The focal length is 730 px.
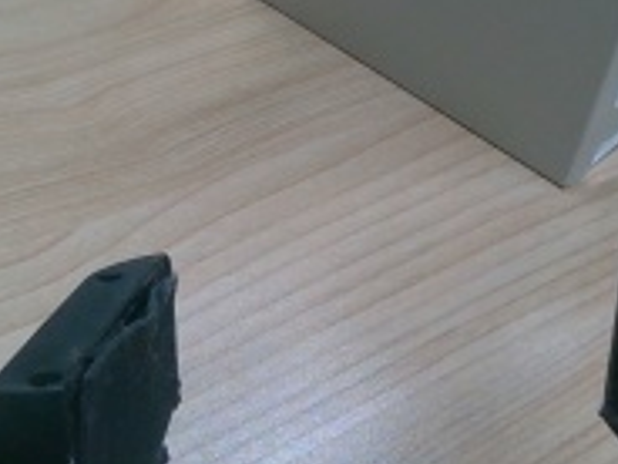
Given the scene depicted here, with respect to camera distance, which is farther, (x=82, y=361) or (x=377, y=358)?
(x=377, y=358)

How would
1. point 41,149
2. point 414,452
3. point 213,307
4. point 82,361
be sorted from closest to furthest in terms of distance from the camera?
point 82,361, point 414,452, point 213,307, point 41,149

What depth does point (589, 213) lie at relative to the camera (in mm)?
188

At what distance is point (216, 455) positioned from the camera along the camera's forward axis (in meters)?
0.14

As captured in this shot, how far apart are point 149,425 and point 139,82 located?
0.495 ft

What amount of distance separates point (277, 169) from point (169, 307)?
4.09 inches

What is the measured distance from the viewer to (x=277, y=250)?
0.574 feet

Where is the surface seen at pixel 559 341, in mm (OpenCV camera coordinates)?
(55, 24, 159)

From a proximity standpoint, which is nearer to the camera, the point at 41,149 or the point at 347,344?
the point at 347,344

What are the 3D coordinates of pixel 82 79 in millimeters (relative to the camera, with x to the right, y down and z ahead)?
(-67, -45, 219)

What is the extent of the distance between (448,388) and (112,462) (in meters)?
0.09

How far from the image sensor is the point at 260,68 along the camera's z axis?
0.23 meters

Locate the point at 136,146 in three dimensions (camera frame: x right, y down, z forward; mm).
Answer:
(-47, -23, 200)

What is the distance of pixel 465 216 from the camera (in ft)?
0.61

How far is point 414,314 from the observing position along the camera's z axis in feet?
0.54

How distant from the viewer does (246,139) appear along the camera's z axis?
0.20 meters

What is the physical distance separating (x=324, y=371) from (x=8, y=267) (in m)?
0.08

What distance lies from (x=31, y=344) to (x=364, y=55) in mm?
173

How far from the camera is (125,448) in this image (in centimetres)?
8.0

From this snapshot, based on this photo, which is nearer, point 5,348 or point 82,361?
point 82,361

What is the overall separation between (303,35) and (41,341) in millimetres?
183

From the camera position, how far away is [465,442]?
142 millimetres

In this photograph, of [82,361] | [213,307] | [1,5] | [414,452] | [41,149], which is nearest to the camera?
[82,361]
